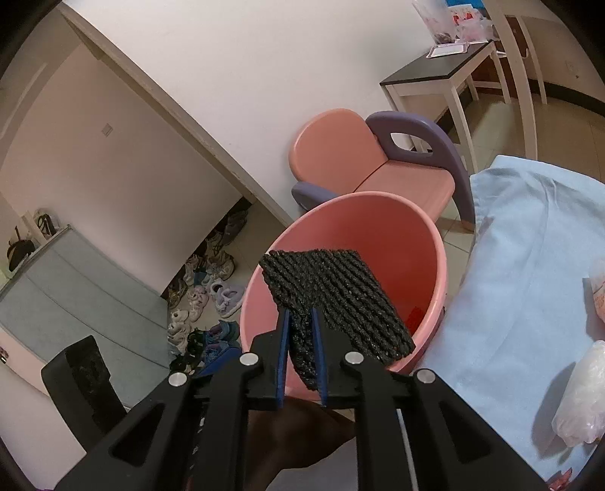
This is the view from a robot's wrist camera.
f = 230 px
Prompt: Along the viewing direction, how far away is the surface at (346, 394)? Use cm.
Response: 6.2 cm

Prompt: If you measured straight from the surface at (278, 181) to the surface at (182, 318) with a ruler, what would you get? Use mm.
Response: 1277 mm

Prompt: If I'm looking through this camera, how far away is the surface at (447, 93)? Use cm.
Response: 50.6 cm

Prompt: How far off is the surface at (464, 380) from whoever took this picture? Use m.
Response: 0.114 m

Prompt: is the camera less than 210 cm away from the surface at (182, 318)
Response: yes

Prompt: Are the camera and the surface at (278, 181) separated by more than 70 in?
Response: no

